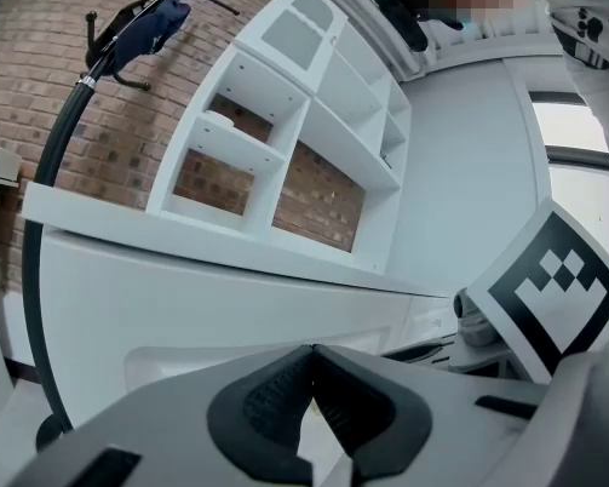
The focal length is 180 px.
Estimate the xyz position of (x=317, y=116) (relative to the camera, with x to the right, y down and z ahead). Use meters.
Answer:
(0.047, -0.480, 0.625)

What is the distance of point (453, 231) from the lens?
0.979 meters

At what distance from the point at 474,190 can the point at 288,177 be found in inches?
45.92

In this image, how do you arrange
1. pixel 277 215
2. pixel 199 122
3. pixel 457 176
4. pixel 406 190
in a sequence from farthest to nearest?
pixel 406 190 → pixel 457 176 → pixel 277 215 → pixel 199 122

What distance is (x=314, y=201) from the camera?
98.8 centimetres

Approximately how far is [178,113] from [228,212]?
0.449 meters

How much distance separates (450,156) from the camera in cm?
105.5

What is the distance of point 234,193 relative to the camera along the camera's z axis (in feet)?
2.384

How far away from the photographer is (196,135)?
1.439 feet

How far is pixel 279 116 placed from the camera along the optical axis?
0.644m

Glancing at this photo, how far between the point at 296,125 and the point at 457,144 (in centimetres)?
129.1

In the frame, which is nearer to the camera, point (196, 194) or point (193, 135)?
point (193, 135)

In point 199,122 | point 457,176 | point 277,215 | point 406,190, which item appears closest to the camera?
point 199,122

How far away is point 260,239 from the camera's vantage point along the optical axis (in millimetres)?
505

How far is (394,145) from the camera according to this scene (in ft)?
3.373

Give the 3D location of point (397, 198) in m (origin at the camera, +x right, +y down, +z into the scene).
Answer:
(0.535, -0.268, 0.982)

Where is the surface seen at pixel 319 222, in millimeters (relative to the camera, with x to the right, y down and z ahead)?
(81, -120, 1024)

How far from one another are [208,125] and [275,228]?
46.6cm

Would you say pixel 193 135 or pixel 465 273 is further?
pixel 465 273

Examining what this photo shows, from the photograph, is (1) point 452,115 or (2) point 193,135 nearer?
(2) point 193,135

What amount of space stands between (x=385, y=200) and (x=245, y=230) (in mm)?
833

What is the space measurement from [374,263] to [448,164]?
3.071 feet

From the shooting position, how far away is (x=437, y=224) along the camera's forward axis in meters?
1.064
